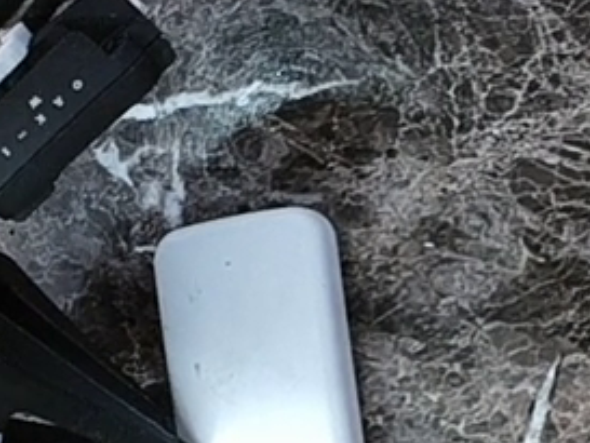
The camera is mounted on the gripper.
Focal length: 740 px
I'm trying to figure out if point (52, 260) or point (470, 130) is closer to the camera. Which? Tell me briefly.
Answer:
Point (470, 130) is closest.
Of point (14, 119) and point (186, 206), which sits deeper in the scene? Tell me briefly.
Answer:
Point (186, 206) is the more distant one.
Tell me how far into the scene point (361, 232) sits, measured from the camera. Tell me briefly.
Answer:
20.8 cm from the camera.
